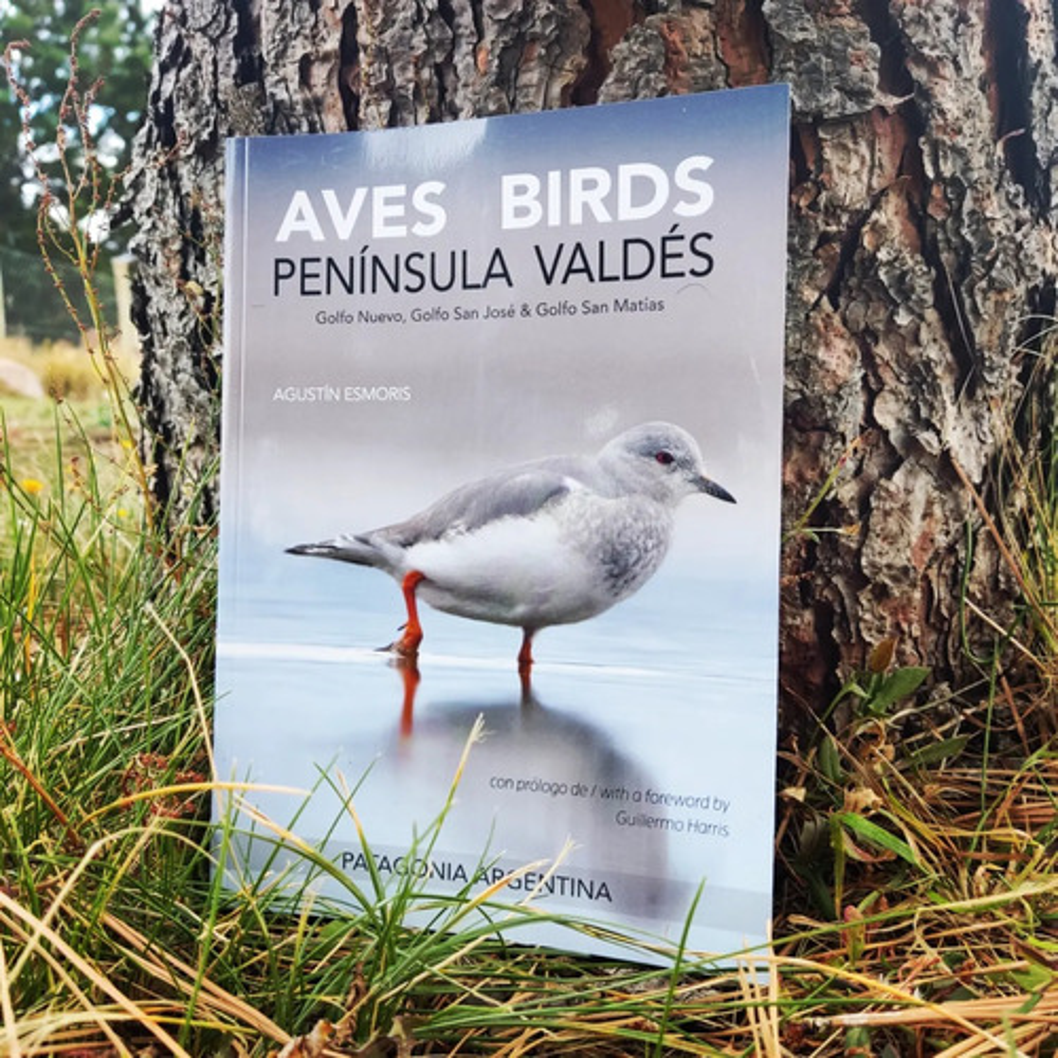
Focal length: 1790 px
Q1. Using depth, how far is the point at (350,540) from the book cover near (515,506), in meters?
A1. 0.05 metres

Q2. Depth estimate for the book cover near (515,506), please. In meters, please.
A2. 0.47 metres

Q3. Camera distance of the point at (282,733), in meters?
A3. 0.49 metres

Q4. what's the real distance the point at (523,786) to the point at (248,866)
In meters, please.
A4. 0.08 metres

